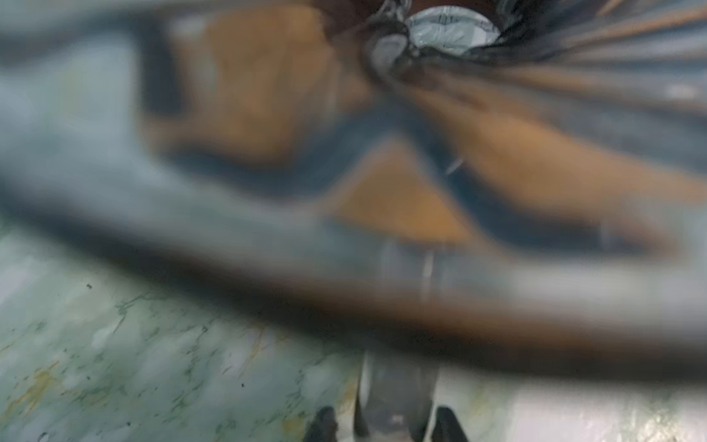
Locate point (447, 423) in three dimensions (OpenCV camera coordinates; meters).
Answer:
(0.019, 0.038, 0.090)

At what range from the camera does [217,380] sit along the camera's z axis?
0.173 m

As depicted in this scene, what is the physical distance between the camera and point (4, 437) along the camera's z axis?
0.583ft

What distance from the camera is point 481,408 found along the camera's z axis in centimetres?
15.9

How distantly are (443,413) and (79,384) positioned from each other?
153 millimetres

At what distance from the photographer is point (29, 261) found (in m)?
0.195

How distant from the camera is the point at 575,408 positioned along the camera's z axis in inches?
6.08

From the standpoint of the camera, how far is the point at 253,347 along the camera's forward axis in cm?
17.4

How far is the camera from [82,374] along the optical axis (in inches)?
7.09

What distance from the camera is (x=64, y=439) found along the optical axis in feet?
0.573

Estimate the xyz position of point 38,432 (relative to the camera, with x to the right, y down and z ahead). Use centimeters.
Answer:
(-11.6, 7.2, 17.6)

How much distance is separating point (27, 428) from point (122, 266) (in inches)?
2.43
